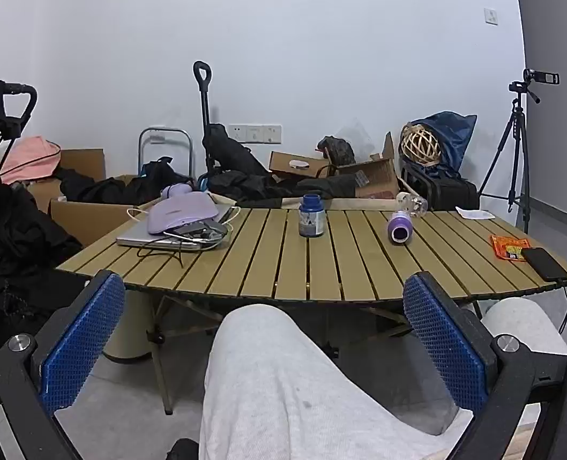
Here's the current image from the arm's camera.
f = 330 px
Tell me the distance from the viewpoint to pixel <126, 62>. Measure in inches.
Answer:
55.2 inches
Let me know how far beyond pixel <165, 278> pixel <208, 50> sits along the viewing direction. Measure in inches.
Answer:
30.8 inches
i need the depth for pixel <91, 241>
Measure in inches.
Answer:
41.0 inches
